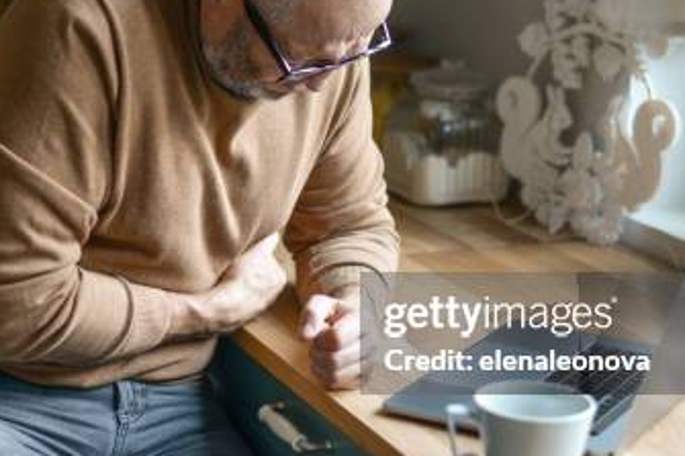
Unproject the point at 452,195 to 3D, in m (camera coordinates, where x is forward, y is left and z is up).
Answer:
(2.16, -0.16, 0.05)

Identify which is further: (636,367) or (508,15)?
(508,15)

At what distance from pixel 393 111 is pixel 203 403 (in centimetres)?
66

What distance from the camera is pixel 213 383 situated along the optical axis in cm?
184

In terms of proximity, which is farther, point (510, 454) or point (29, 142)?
point (29, 142)

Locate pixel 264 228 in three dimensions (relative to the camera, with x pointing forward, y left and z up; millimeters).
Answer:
(1748, 92, 0)

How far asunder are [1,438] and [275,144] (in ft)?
1.48

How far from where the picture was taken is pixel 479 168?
2159mm

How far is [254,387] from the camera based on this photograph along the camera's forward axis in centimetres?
174

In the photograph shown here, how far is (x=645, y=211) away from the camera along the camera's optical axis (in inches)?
78.7

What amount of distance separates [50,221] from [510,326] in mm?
514

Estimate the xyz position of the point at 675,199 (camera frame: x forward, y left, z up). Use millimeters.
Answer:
(2024, -450, 39)

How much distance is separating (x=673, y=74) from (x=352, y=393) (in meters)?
0.74

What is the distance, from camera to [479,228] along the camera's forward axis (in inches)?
81.1

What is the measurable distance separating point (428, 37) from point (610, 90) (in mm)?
515

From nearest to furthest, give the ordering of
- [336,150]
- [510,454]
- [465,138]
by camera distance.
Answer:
[510,454] < [336,150] < [465,138]

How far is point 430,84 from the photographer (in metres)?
2.16

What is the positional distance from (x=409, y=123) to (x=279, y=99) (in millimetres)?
632

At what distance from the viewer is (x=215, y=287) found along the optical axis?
1.69 metres

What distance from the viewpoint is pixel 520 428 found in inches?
47.9

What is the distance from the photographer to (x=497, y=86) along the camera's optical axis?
226 centimetres

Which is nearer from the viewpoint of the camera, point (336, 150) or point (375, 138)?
point (336, 150)

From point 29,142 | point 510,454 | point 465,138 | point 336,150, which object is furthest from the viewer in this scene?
point 465,138
